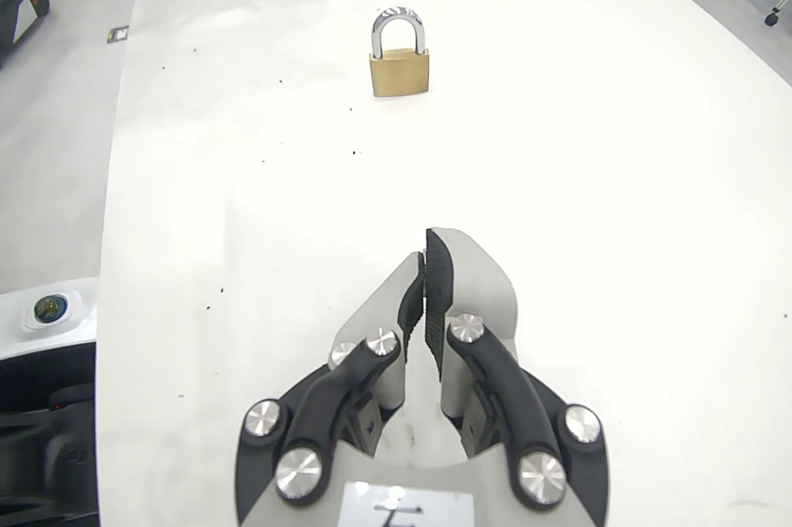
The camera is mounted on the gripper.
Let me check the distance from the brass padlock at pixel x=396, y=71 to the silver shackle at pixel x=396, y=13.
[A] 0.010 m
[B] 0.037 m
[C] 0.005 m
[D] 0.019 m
[B] 0.037 m
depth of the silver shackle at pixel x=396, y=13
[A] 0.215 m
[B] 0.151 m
[A] 0.215 m
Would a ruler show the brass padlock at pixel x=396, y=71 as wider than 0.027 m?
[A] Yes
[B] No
[A] Yes
